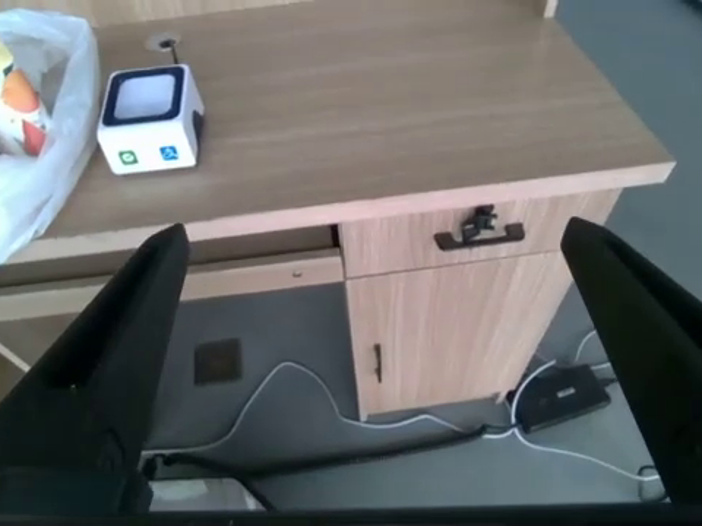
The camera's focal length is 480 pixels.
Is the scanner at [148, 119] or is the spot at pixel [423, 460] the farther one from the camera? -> the spot at pixel [423, 460]
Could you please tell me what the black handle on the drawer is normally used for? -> It is normally used for pulling the drawer open and pushing it shut.
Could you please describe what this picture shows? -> A wooden desk with a drawer and a cupboard is seen from above between two black gripper fingers, with a small white device and a plastic bag on top and cables on the grey floor.
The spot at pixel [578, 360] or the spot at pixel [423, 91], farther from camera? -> the spot at pixel [578, 360]
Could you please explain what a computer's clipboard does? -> It temporarily holds copied or cut content so that it can be pasted somewhere else.
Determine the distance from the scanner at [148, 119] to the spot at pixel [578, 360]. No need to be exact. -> ~116 centimeters
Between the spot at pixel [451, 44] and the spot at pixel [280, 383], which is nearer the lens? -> the spot at pixel [451, 44]
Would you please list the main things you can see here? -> Desk, drawer, cupboard, white box-shaped device, plastic bag, cables, black gripper fingers.
